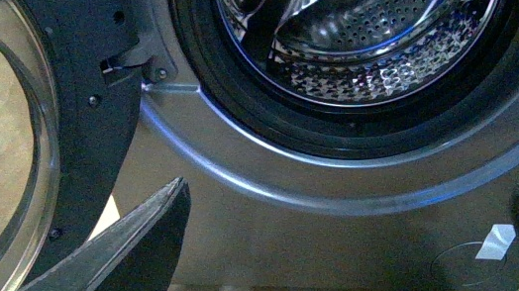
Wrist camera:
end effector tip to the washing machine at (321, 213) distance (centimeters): 42.2
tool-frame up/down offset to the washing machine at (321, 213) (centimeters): 29.4 down
